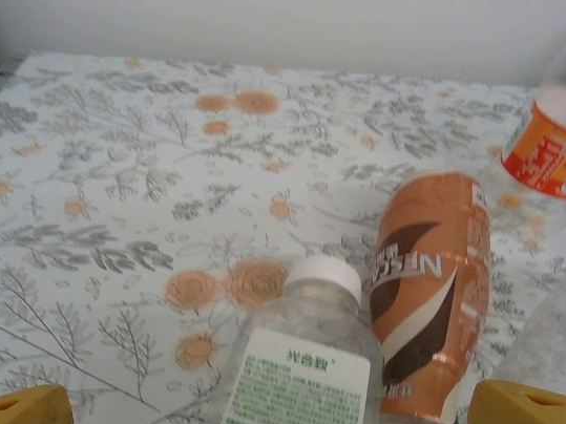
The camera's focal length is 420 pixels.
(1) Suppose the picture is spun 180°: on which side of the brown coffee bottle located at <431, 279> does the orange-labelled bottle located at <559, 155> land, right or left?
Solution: left
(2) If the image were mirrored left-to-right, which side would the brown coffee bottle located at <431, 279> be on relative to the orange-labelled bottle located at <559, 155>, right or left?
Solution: right
